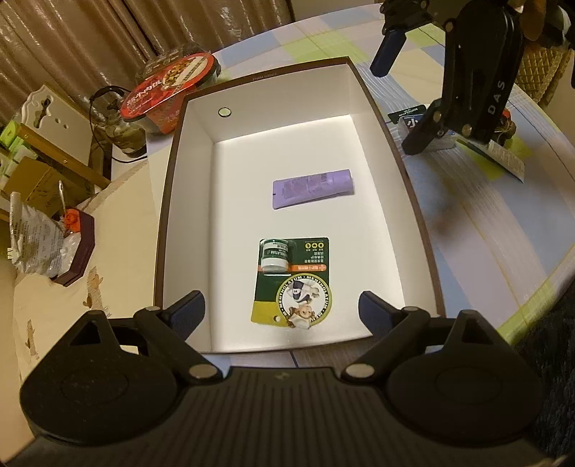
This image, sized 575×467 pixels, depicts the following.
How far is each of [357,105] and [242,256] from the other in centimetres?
26.2

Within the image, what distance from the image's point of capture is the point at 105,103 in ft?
3.507

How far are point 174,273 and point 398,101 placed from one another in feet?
1.443

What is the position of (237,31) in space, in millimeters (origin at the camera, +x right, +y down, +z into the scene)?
(-262, -1170, 1249)

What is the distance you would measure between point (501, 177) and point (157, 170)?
0.589m

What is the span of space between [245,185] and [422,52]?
50.3 centimetres

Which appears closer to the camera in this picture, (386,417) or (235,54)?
(386,417)

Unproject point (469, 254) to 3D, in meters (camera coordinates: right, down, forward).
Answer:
(0.242, 0.032, 0.284)

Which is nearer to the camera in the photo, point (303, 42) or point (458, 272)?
point (458, 272)

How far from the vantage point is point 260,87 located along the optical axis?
1.138 feet

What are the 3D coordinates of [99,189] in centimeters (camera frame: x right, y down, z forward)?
(-77.3, -16.9, 93.4)

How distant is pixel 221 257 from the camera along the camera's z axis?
35.6 cm

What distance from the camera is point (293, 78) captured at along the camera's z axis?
1.095 ft

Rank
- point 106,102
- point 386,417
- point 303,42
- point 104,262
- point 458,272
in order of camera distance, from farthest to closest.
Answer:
point 106,102 > point 104,262 > point 303,42 > point 458,272 > point 386,417

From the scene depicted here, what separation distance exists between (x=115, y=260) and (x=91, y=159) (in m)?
0.567

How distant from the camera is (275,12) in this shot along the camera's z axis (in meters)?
1.184

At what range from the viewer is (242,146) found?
426mm

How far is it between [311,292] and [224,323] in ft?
0.387

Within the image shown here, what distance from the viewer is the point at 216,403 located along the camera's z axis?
0.048 metres

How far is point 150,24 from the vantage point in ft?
3.206

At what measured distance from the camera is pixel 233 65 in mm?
539

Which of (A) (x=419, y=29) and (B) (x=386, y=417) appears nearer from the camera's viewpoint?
(B) (x=386, y=417)

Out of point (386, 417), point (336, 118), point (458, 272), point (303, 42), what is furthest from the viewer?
point (303, 42)
